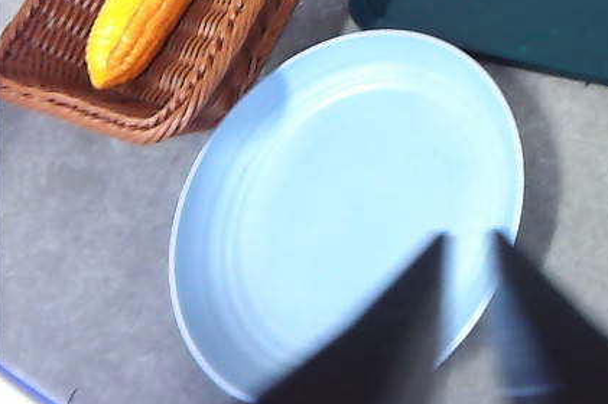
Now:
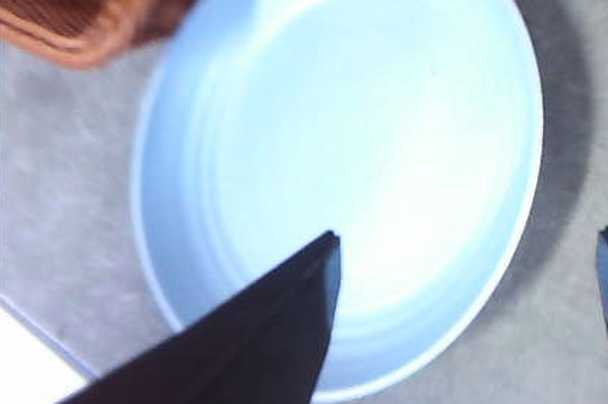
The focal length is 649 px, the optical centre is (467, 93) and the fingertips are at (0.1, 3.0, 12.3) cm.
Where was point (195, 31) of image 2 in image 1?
[234, 122]
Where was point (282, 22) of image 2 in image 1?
[306, 118]
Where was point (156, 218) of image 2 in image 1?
[188, 277]
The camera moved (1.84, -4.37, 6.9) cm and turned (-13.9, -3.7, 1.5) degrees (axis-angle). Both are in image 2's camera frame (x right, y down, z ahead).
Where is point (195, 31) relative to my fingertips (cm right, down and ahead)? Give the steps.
Same point in image 1: (234, 122)
Lens distortion: small
Without the rotation = (234, 122) rotated by (13.9, 3.7, -1.5) degrees = (276, -31)
Disparity in x = 276 - 195 = 81 px
Pixels from centre = 276 - 467 = -191 px
Depth = (focal length * move right - pixels from centre * move ahead) / disparity = (649 * 1.84 - (-191) * 6.9) / 81 = (1194.16 - (-1317.9)) / 81 = 2512.06 / 81 = 31.0 cm
Right of the camera = (x - centre x) * depth / focal length = (195 - 467) * 31.0 / 649 = -13.0 cm
Down from the camera = (y - centre y) * depth / focal length = (31 - 93) * 31.0 / 649 = -3.0 cm
Offset = (right, down, depth) - fingertips = (-13.0, -3.0, 31.0) - (0.1, 3.0, 12.3) = (-13.1, -6.0, 18.7) cm
If I closed now, would that point be between the fingertips? no
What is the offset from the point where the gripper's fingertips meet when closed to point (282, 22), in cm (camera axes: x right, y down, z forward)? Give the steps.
Same point in image 1: (306, 118)
Lens distortion: small
Without the rotation = (306, 118) rotated by (13.9, 3.7, -1.5) degrees = (346, -37)
Disparity in x = 346 - 282 = 64 px
Pixels from centre = 346 - 467 = -121 px
Depth = (focal length * move right - pixels from centre * move ahead) / disparity = (649 * 1.84 - (-121) * 6.9) / 64 = (1194.16 - (-834.9)) / 64 = 2029.06 / 64 = 31.7 cm
Right of the camera = (x - centre x) * depth / focal length = (282 - 467) * 31.7 / 649 = -9.0 cm
Down from the camera = (y - centre y) * depth / focal length = (22 - 93) * 31.7 / 649 = -3.5 cm
Offset = (right, down, depth) - fingertips = (-9.0, -3.5, 31.7) - (0.1, 3.0, 12.3) = (-9.1, -6.5, 19.4) cm
If I closed now, would that point be between the fingertips? no
